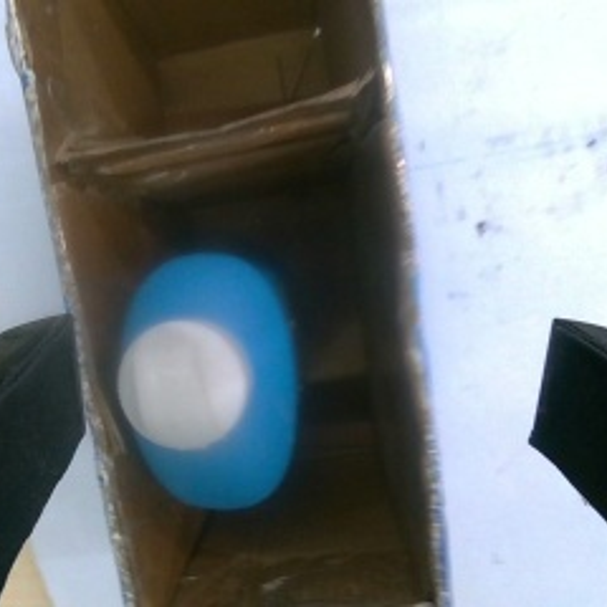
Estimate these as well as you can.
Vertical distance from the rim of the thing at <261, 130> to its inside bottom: 16.5 centimetres
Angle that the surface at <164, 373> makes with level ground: 5°
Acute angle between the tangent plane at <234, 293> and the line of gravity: 37°
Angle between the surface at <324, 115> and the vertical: 7°
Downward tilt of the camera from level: 87°
